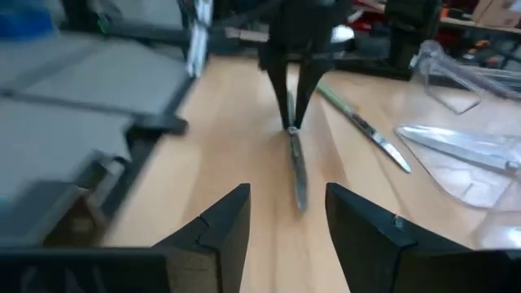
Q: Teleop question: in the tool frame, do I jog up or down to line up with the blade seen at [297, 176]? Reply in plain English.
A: For pointing at the blade seen at [297, 176], the required vertical shift in the gripper's frame is down.
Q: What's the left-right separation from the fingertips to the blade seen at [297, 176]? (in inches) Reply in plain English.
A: The TCP must translate sideways to align with the blade seen at [297, 176], by 0.8 in to the right.
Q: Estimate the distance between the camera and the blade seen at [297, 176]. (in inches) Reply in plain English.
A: The camera is separated from the blade seen at [297, 176] by 9.6 in.
